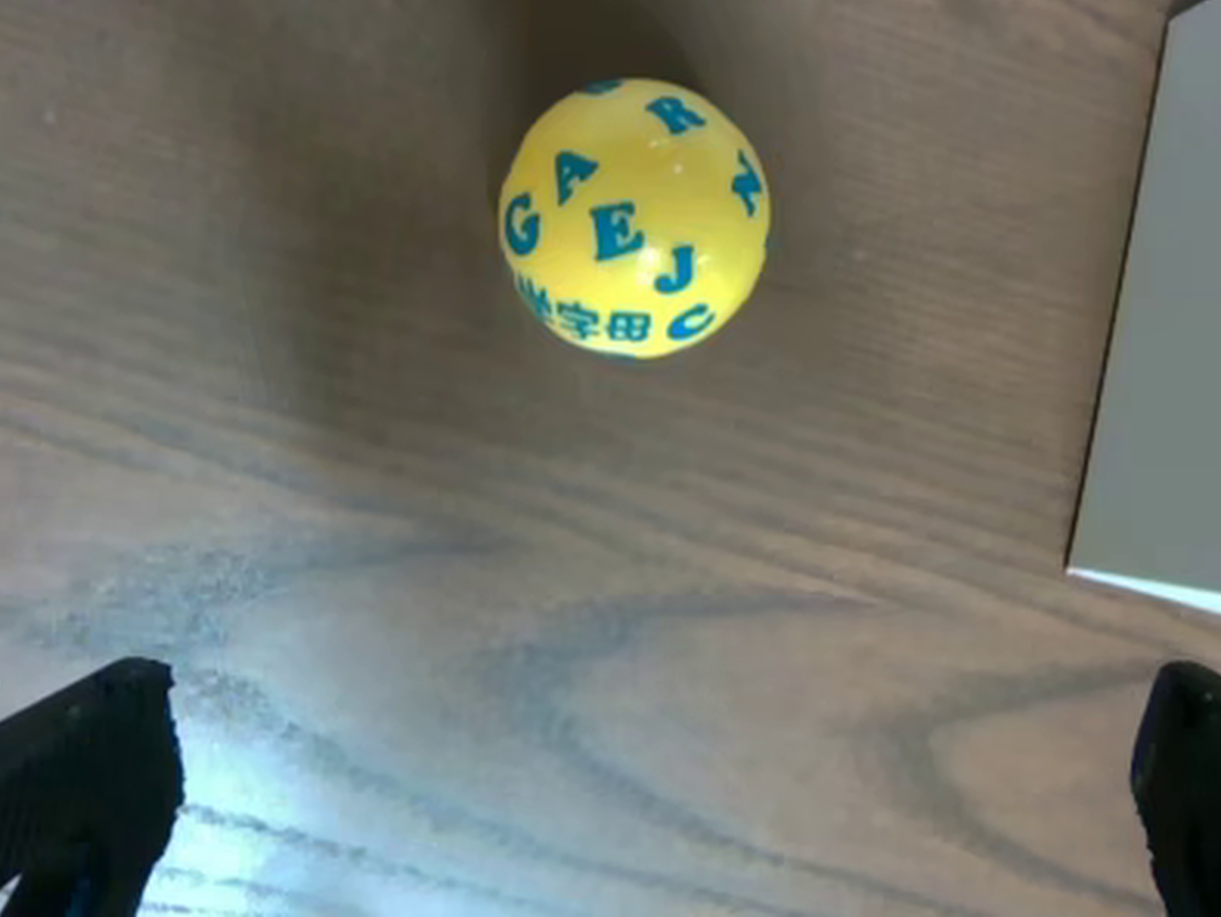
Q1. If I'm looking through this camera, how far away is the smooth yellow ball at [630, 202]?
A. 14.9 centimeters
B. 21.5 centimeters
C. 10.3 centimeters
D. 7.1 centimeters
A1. B

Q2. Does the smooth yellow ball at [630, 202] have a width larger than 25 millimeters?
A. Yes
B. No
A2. A

